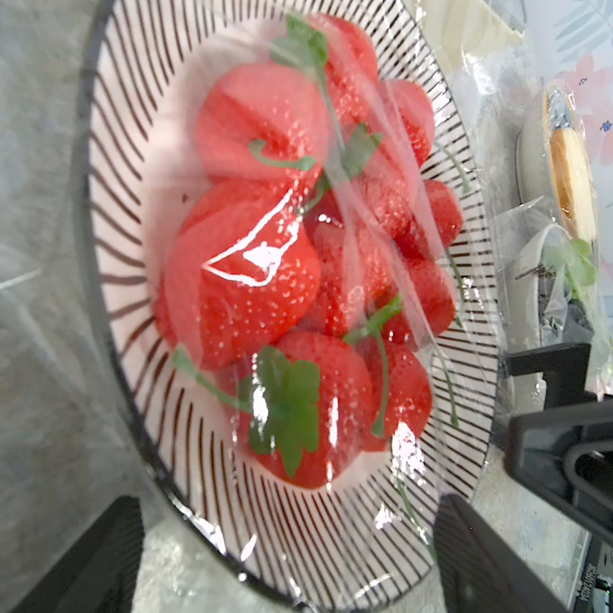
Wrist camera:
The plastic wrap at [349, 252] within 0.027 metres of the fingers' ends?
[a] Yes
[b] No
Answer: b
How far is the strawberries at [246, 291] laterally from where the fingertips are?
Answer: 0.011 metres to the left
For the hand to aim right at the strawberries at [246, 291], up or down according to its camera?
[a] down
[b] up
Answer: b
if the hand moves 0.01 metres straight ahead, does it still fall short of the strawberries at [246, 291]
[a] No
[b] Yes
Answer: b
